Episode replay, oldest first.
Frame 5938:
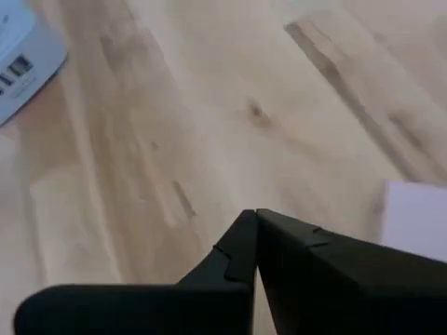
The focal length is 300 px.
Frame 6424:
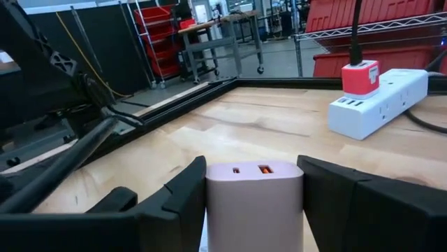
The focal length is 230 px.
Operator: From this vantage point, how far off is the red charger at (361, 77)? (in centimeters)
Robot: 26.3
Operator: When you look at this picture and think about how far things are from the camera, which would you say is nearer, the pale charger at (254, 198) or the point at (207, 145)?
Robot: pale charger at (254, 198)
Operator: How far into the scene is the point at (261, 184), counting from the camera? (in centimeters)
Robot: 8.3
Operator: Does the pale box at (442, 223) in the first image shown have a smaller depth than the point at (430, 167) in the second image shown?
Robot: yes
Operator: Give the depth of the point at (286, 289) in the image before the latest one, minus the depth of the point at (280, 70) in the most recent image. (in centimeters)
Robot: -304.5
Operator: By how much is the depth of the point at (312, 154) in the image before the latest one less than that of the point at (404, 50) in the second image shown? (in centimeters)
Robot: 87.5
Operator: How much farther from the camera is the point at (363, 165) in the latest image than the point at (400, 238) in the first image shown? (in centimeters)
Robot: 7.6
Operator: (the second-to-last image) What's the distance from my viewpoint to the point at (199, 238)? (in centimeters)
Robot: 17.9
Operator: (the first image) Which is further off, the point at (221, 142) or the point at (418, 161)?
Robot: point at (221, 142)
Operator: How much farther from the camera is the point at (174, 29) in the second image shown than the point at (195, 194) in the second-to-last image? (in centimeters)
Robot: 411.0
